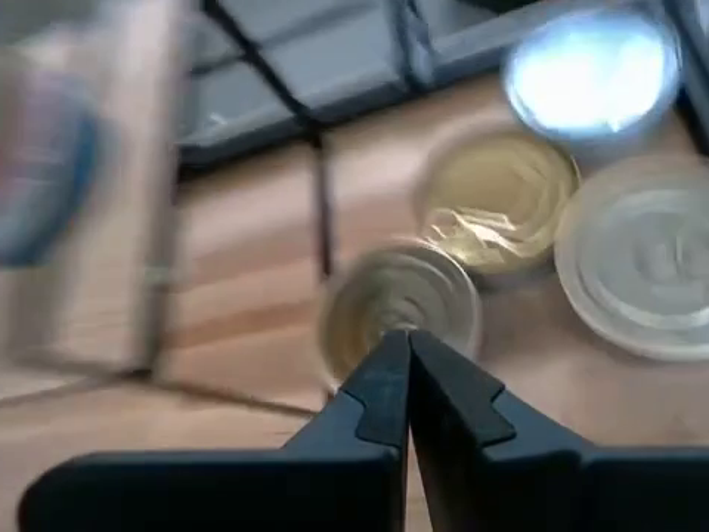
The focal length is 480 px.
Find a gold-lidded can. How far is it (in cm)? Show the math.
Location: (405, 288)
Endpoints: (320, 324), (475, 289)
Apparent size = sqrt((475 - 320)^2 + (324 - 289)^2) = 159 px
Real size ≈ 8.1 cm
Depth = focal length * real size / apparent size = 480 * 8.1 / 159 = 24.5 cm
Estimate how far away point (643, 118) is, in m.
0.234
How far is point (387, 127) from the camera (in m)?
0.336
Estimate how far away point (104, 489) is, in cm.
3.5
